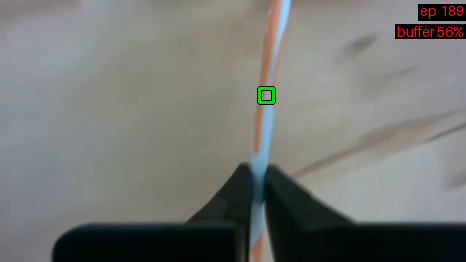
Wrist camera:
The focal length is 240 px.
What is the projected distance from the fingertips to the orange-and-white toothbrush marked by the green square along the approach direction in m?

0.057 m.

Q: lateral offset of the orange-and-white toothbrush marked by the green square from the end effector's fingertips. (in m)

Right: 0.010 m.

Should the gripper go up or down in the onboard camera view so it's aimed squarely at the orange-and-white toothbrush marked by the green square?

Up.

